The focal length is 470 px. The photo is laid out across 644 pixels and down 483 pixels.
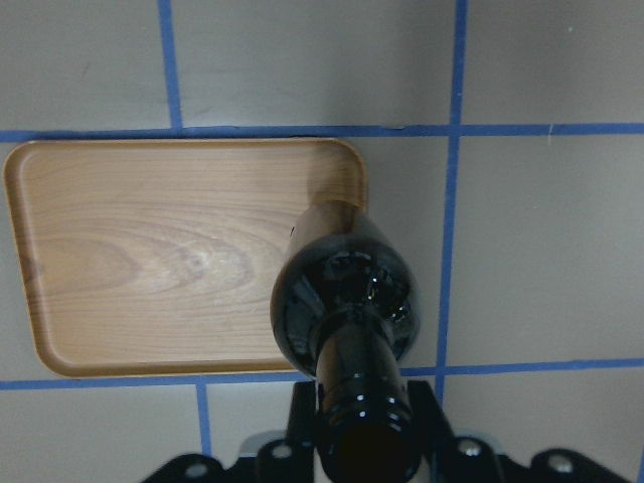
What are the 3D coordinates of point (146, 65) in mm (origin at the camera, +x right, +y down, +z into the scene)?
(-149, -145, 385)

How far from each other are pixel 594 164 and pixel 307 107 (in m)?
0.269

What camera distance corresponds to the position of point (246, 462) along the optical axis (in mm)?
119

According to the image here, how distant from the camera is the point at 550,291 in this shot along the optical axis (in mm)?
460

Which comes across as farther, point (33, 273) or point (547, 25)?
point (33, 273)

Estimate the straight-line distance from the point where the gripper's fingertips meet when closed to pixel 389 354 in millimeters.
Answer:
22

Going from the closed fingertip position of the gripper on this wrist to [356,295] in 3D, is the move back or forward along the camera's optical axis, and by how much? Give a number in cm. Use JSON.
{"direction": "forward", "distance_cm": 3.9}

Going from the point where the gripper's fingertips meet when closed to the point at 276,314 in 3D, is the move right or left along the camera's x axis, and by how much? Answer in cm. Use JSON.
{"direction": "left", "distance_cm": 3.5}

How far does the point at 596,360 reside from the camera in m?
0.484

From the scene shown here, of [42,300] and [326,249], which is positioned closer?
[326,249]

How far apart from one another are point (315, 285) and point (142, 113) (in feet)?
0.896

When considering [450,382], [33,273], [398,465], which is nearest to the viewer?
[398,465]

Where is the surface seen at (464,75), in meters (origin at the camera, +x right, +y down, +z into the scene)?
(0.119, -0.142, 0.402)

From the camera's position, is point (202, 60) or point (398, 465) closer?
point (398, 465)

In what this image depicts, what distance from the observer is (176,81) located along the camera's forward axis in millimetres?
389

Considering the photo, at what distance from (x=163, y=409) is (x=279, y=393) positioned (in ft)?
0.384

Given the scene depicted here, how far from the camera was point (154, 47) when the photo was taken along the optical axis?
1.251 feet

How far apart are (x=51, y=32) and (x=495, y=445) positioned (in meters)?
0.576

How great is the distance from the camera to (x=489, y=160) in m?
0.422

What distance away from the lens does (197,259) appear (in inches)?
16.84

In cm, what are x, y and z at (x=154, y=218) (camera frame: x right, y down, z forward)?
(-15.4, -1.9, 41.6)

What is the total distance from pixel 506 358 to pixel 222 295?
0.293 metres

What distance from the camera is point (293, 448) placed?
0.115 m

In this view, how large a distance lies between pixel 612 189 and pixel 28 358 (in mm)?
578

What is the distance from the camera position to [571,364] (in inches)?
19.04

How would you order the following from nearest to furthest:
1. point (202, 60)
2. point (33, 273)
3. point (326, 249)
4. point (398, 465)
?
point (398, 465) < point (326, 249) < point (202, 60) < point (33, 273)

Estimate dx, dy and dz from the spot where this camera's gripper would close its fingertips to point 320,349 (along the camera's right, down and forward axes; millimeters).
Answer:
(-14, -15, 25)
